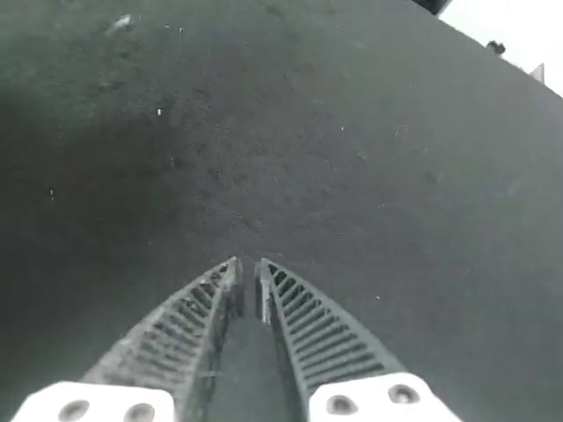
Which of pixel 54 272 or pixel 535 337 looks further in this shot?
pixel 535 337

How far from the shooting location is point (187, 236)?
206 millimetres

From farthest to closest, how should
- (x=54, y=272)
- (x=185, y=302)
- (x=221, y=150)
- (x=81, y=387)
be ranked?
(x=221, y=150)
(x=54, y=272)
(x=185, y=302)
(x=81, y=387)

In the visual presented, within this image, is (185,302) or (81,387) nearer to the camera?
(81,387)

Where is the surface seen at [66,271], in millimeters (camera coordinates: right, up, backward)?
(-95, -29, -182)

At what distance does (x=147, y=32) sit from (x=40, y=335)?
18.9 centimetres

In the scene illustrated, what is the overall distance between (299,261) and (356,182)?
0.226 ft

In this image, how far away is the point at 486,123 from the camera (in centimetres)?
31.7

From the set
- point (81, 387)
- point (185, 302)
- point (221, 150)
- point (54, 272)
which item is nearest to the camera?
point (81, 387)

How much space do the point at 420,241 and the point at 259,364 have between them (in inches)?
4.95

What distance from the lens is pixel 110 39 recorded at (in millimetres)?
245

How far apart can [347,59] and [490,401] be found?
9.52 inches

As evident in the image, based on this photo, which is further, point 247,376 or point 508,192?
point 508,192

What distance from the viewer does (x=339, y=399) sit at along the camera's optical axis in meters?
0.078

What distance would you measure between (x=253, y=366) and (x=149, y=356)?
0.356 ft

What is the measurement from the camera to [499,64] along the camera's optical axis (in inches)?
14.31

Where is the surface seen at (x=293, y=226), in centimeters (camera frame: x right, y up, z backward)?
(1.0, -1.1, -22.6)

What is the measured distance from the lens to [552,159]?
321mm

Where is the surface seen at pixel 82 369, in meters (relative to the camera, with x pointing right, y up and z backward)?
(-0.081, -0.068, -0.167)

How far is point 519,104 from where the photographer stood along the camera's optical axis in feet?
1.126

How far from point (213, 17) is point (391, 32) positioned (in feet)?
0.497

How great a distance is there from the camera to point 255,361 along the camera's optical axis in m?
0.188

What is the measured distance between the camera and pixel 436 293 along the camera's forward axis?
234mm
